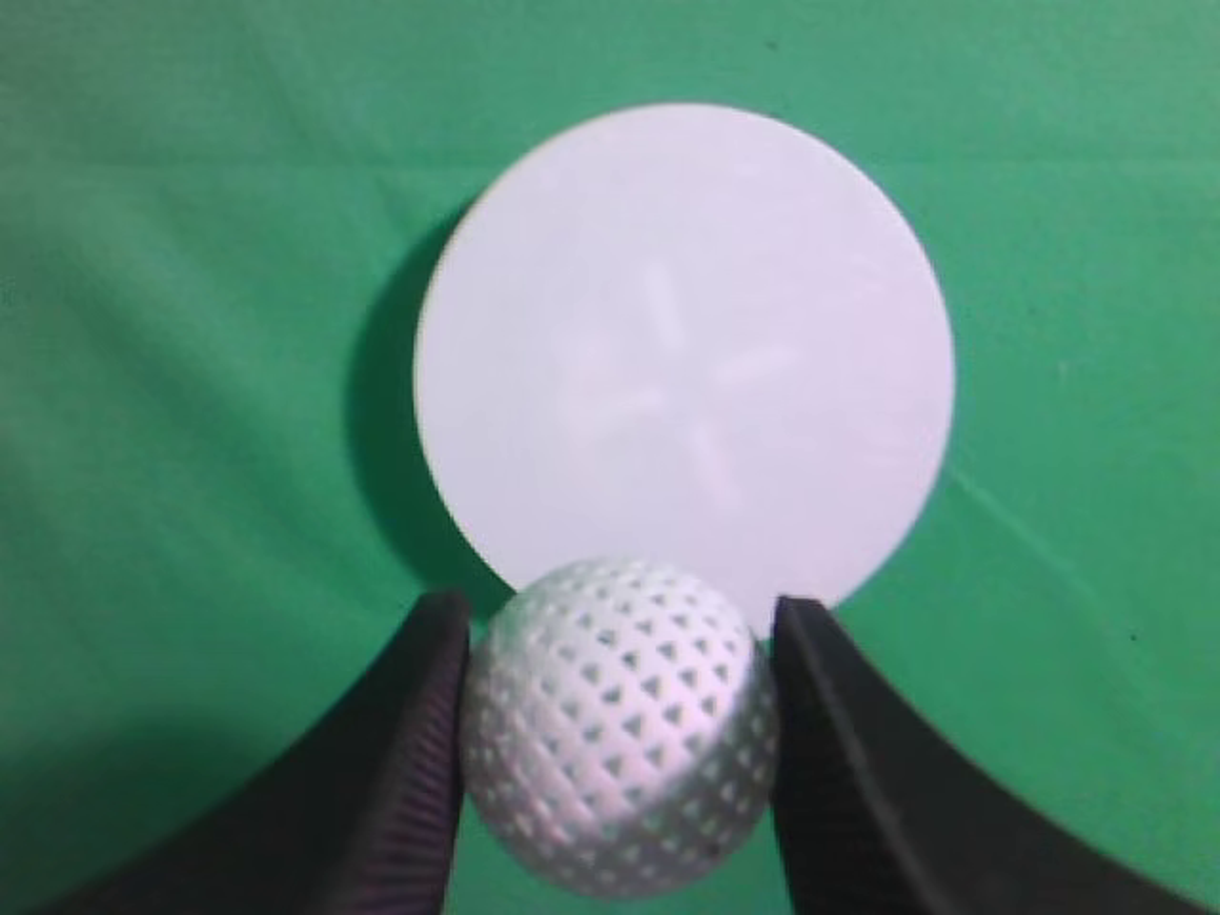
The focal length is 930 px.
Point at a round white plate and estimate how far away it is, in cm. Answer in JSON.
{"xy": [683, 344], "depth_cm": 20.9}
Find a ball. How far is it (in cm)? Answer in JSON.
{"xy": [620, 725], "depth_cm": 9.6}
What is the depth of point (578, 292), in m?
0.207
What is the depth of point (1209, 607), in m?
0.209
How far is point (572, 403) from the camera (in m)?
0.210
